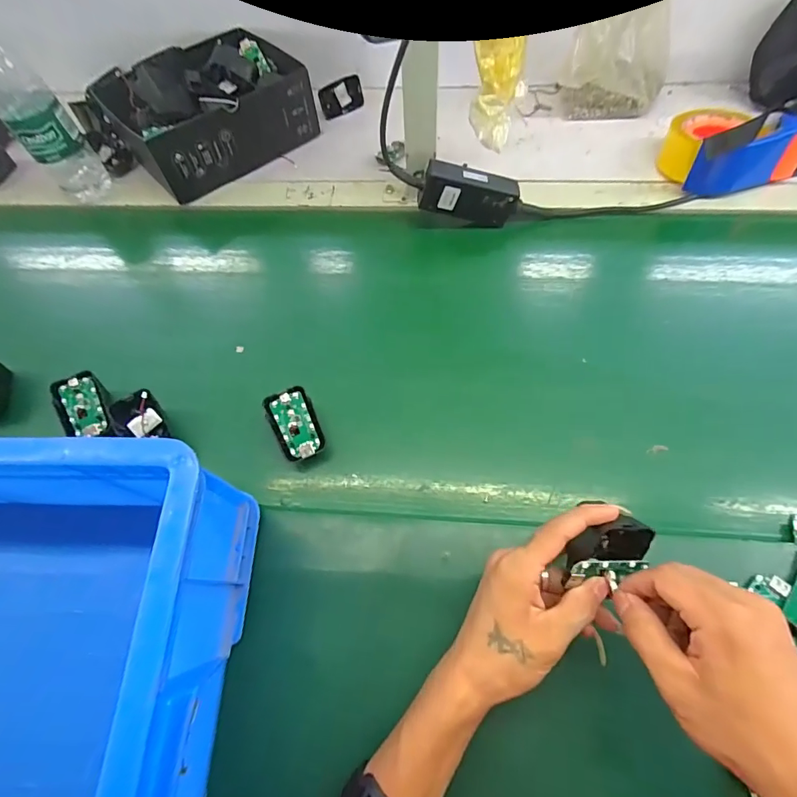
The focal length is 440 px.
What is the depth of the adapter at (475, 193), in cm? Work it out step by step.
Opposite edges: (423, 183), (516, 209)
Physical span ~ 11.7 cm
Apparent span = sqrt((516 - 423)**2 + (209 - 183)**2) = 97 px
Depth = focal length * physical span / apparent span = 440 * 11.7 / 97 = 53.1 cm
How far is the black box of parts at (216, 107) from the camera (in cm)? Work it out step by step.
Opposite edges: (127, 148), (300, 61)
Physical span ~ 27.8 cm
Apparent span = sqrt((300 - 127)**2 + (148 - 61)**2) = 194 px
Depth = focal length * physical span / apparent span = 440 * 27.8 / 194 = 63.1 cm
